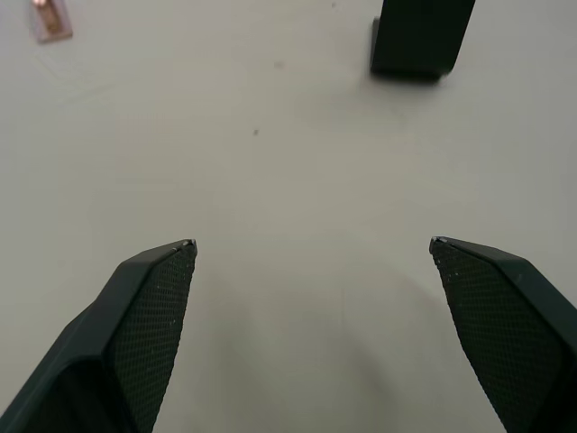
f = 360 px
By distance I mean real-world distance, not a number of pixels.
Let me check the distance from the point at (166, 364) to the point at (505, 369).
It comes to 0.070 m.
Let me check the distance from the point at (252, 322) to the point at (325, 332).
It comes to 0.027 m.
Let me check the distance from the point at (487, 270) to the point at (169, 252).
It comes to 0.072 m.
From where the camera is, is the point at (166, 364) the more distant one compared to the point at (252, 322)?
No.
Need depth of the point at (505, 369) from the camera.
The camera is 0.070 m from the point at (505, 369).
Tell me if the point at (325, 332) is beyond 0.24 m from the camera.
No.
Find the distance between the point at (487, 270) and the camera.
Its depth is about 0.076 m.
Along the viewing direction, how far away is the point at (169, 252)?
Close to 0.086 m.
